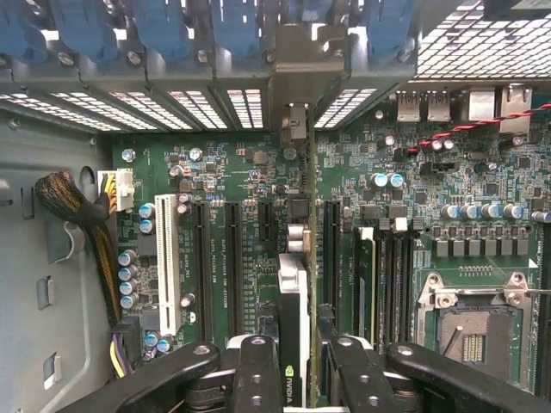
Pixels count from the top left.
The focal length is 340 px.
Tell me the distance between the spot at pixel (193, 194) and the motherboard near (405, 171). Use millimetres. Number only.
134

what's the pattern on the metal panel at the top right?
it's a mesh of lots of small holes with light coming through.

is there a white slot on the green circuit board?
yes, there's a long white slot on the left side of the board.

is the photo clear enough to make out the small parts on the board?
yes, fairly sharp and well lit

Work out how far the motherboard near (405, 171) is from the camera's viewpoint. Use millimetres. Number only.
214

